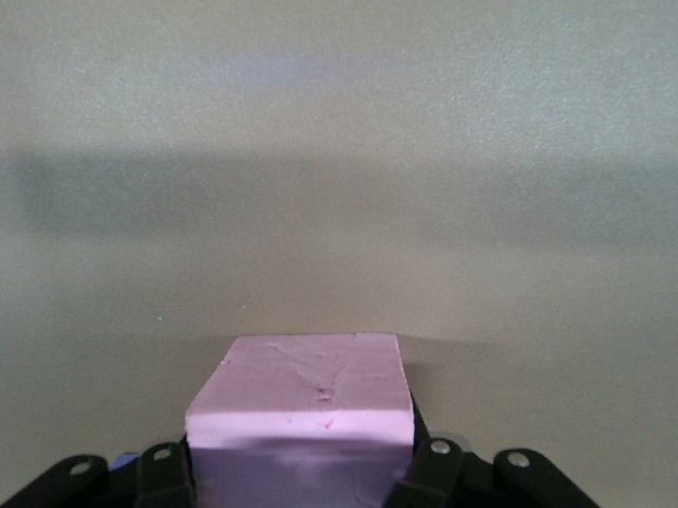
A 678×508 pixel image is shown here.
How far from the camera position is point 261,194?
0.496 ft

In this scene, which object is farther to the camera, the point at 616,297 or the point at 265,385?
the point at 616,297

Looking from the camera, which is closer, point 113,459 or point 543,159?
point 543,159

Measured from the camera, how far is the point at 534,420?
171 mm

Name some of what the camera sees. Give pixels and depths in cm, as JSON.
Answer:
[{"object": "pale pink block", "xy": [303, 397], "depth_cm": 11.3}]

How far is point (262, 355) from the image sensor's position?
5.58 inches

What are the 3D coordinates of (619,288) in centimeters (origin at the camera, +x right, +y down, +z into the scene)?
(10.6, 1.3, 15.5)

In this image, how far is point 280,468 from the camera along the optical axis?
10.9 cm

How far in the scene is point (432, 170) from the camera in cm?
14.7

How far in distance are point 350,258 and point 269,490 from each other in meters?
0.08

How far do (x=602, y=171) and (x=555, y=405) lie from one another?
3.77 inches

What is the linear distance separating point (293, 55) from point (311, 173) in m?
0.04

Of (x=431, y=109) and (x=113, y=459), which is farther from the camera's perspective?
(x=113, y=459)

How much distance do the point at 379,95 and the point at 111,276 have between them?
0.12m

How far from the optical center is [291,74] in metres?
0.14

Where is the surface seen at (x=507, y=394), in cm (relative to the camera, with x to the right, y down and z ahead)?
(6.9, 5.7, 16.9)

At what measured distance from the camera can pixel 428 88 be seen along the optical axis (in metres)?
0.14

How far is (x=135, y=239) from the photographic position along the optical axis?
157 millimetres
